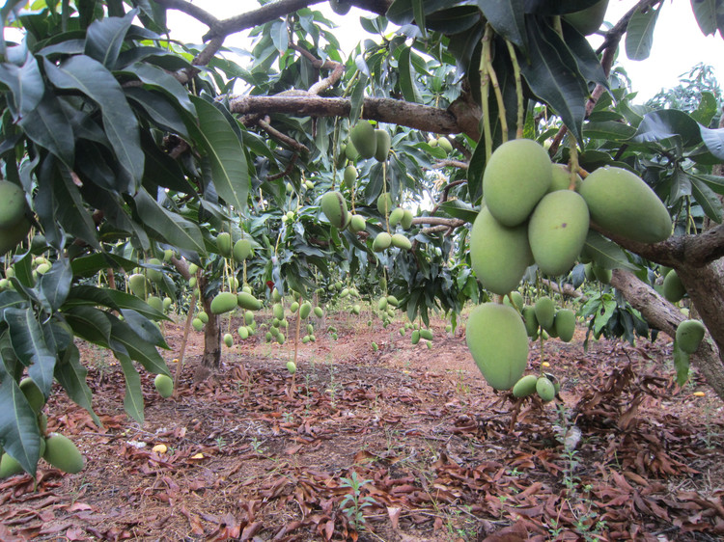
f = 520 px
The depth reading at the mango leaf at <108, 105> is 65.9 centimeters.
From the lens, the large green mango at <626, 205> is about 53.4 centimeters away.
